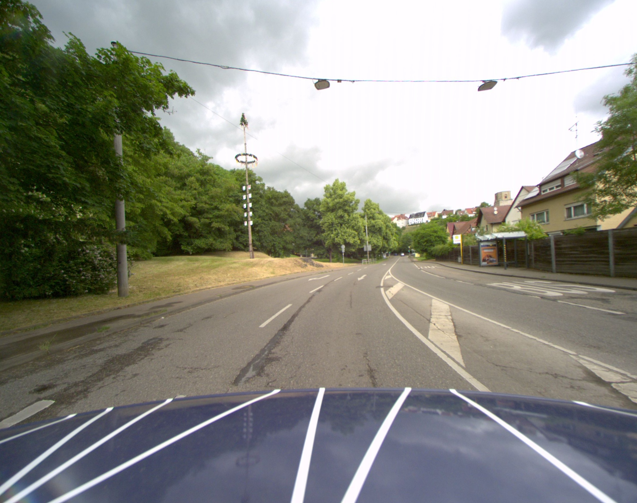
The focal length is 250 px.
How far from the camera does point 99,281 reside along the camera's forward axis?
1028cm

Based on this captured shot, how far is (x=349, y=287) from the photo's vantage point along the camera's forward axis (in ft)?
44.9

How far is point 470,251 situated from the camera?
2655 centimetres

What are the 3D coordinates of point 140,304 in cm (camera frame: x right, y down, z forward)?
(-654, 197, 937)

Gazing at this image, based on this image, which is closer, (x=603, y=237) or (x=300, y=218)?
(x=603, y=237)

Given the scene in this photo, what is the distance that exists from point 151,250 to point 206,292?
17.5m

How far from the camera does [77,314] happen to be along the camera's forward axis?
7.84m

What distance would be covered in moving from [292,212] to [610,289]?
5624 cm

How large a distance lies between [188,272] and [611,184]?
23.4 m

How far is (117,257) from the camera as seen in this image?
965cm

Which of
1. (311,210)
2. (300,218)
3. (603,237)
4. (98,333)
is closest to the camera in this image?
(98,333)

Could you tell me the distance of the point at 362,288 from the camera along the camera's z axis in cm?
1335

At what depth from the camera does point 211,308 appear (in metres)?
9.22

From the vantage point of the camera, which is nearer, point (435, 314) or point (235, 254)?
point (435, 314)

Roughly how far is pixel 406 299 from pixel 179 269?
17523 mm

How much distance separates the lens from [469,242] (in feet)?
94.0

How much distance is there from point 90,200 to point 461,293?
42.2ft

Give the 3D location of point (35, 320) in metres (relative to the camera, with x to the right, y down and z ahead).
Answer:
(-7.77, 1.91, 7.05)

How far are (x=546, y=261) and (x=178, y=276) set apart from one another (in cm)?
2235

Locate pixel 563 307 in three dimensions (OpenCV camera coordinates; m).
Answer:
(7.41, 1.69, 7.51)

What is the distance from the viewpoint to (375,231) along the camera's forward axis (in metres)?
59.4

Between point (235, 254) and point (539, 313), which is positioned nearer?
point (539, 313)

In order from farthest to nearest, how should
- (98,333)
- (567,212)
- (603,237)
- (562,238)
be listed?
(567,212) → (562,238) → (603,237) → (98,333)
